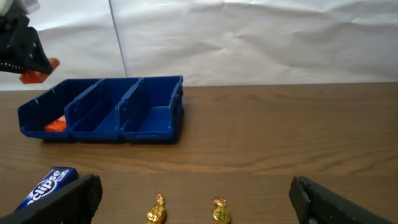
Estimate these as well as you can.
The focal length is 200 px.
The tray located at x=155, y=118, left or right of the fingertips, and how much?
Answer:
left: 0.103 m
Check whether the blue packet located at x=46, y=185 lies right of the TCP. (Y/N)
Answer:
N
Homework: in the wrist camera image, how far above or below the gripper axis is the blue packet located at x=46, y=185?
Answer:
down: 0.151 m
